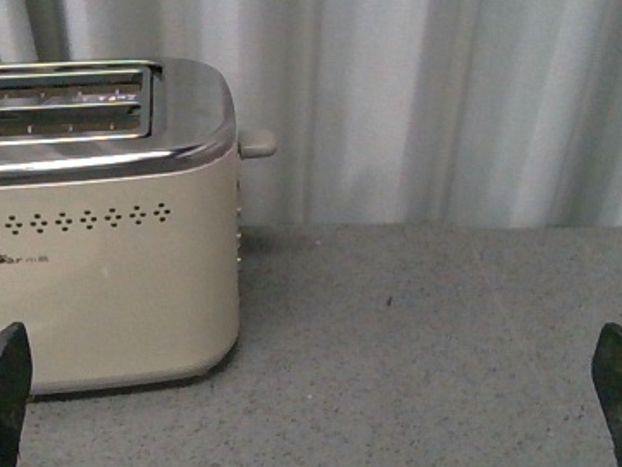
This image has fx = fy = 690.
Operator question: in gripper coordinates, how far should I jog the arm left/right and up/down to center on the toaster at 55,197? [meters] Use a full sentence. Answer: To line the gripper up with the toaster at 55,197 in its own frame, it should move 0.107 meters to the left and 0.116 meters down.
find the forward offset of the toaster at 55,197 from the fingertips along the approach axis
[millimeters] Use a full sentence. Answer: Along the gripper's pointing direction, the toaster at 55,197 lies ahead of the fingertips by 235 millimeters.
